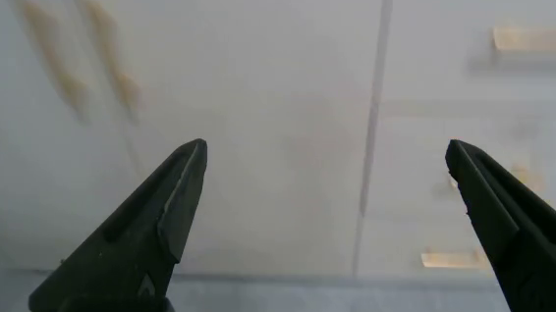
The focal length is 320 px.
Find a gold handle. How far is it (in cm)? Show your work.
Location: (102, 23)
Opposite edges: (93, 0), (131, 108)
Apparent span = √((131 - 93)² + (108 - 0)²) = 114 px
Physical span ≈ 15.9 cm
Depth = focal length · physical span / apparent span = 320 · 15.9 / 114 = 44.6 cm
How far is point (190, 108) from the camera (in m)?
0.51
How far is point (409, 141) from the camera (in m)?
0.53
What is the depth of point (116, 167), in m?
0.60
